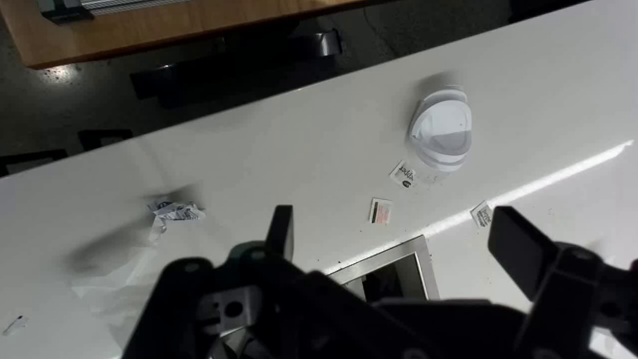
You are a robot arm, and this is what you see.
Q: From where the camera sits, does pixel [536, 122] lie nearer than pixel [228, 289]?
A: No.
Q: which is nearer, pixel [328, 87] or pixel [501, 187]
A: Pixel [328, 87].
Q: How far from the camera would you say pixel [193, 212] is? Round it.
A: 0.38 m.
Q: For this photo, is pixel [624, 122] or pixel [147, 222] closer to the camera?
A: Pixel [147, 222].
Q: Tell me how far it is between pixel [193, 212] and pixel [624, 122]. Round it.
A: 0.58 m.
